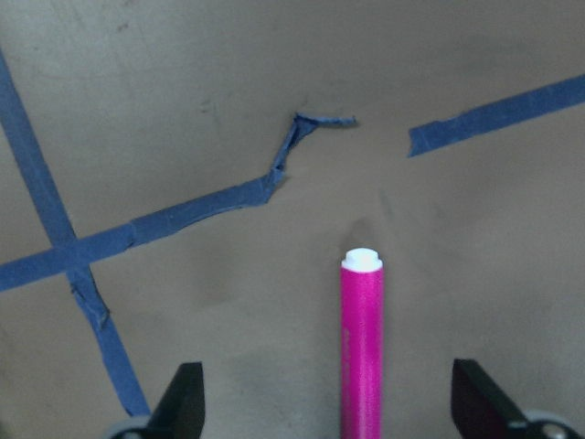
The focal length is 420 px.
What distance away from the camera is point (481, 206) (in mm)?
163

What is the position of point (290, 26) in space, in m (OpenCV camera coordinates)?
(-0.003, -0.068, 0.150)

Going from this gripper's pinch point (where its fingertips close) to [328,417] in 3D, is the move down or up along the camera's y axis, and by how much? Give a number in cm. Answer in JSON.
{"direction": "down", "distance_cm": 2.3}

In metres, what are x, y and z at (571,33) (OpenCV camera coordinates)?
(0.100, -0.067, 0.153)

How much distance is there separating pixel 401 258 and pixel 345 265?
0.023 m

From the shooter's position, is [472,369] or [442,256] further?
[442,256]

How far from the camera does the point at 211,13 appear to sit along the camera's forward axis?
0.489ft

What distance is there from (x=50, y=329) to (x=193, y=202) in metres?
0.076

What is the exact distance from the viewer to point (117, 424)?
172mm

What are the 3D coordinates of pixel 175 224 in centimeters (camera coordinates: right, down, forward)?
(-4.6, 0.3, 16.0)

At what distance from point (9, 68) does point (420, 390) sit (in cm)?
19.9

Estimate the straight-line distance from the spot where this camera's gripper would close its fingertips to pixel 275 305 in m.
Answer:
0.033

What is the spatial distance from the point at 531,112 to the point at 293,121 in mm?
89

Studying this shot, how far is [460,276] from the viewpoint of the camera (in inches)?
6.57

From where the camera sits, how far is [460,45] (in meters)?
0.153

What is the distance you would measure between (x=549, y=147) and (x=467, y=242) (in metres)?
0.047

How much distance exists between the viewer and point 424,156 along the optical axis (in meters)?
0.159

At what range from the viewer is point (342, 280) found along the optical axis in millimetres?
161

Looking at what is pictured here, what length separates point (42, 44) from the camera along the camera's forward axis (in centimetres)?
14.9

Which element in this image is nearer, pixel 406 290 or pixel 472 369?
pixel 472 369

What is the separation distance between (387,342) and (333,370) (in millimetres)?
25

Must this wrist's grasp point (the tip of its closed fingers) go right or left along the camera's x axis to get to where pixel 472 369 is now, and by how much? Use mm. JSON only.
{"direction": "right", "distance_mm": 46}

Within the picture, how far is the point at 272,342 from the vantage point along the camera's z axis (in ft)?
0.554

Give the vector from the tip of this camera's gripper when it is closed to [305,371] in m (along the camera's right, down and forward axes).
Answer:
(-0.008, 0.003, 0.012)
